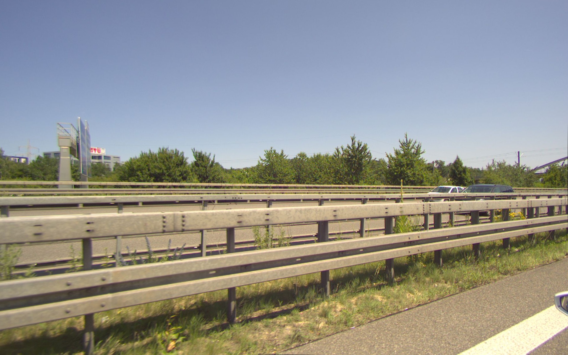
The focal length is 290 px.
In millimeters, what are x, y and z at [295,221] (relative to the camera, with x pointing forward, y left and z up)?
(3467, -108, -475)

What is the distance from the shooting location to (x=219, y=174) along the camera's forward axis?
4374 centimetres

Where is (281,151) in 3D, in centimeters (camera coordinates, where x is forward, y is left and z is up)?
(4945, 87, 469)

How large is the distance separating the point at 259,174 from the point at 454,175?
102ft

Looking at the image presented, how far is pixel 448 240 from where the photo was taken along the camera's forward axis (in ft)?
15.8

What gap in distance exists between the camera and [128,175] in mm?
38811

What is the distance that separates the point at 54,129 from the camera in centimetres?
2233

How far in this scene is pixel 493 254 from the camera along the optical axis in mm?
5448

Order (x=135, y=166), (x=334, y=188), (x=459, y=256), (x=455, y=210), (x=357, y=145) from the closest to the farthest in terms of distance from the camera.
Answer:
(x=455, y=210) → (x=459, y=256) → (x=334, y=188) → (x=357, y=145) → (x=135, y=166)

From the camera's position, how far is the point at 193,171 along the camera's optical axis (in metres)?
42.3

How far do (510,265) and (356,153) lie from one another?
1136 inches

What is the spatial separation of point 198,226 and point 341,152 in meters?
31.7

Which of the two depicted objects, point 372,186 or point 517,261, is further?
point 372,186

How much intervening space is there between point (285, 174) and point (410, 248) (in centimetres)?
4265

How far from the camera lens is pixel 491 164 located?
5340 centimetres

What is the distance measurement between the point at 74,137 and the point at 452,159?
50006 mm

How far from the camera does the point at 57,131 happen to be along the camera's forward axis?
22351 mm

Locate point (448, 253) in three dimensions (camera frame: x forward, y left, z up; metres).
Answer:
(6.08, -3.38, -1.47)

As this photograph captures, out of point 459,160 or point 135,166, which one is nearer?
point 135,166

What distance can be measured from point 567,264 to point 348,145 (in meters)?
29.3

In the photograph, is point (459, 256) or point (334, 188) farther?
point (334, 188)

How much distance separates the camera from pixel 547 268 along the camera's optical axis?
5313 millimetres

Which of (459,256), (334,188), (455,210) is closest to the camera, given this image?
(455,210)
